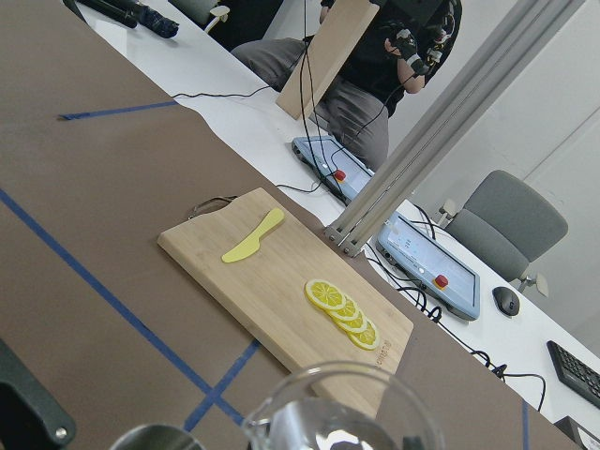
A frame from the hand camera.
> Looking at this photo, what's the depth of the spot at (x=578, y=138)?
The spot at (x=578, y=138) appears at a camera distance of 221.1cm.
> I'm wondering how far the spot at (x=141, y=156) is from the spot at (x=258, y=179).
The distance of the spot at (x=258, y=179) from the spot at (x=141, y=156) is about 20.6cm.
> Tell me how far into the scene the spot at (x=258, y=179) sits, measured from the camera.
The spot at (x=258, y=179) is at a depth of 76.1cm.
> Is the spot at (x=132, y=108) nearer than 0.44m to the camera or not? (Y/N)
N
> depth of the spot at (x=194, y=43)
The estimated depth of the spot at (x=194, y=43) from the camera is 137.0cm.
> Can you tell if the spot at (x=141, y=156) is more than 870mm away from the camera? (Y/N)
N
